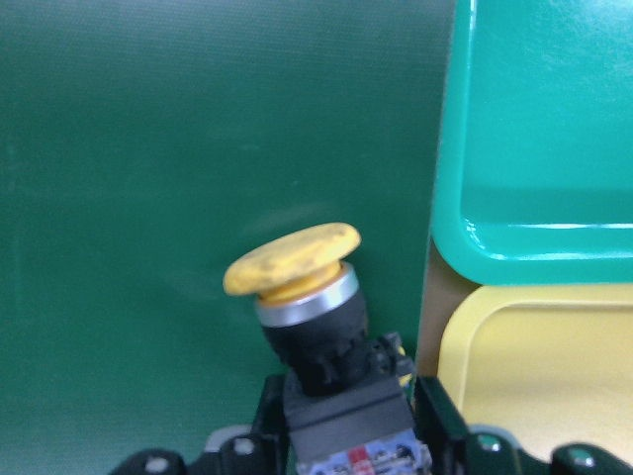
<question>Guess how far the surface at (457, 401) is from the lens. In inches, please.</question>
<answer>Somewhere near 8.9 inches.</answer>
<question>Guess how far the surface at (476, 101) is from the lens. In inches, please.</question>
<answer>Somewhere near 8.7 inches.</answer>
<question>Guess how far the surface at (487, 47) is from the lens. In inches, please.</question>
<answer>Somewhere near 8.5 inches.</answer>
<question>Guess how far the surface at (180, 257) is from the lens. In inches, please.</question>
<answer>Somewhere near 5.8 inches.</answer>
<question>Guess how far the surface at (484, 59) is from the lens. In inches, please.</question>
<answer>Somewhere near 8.5 inches.</answer>
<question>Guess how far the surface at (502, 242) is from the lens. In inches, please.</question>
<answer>Somewhere near 8.5 inches.</answer>
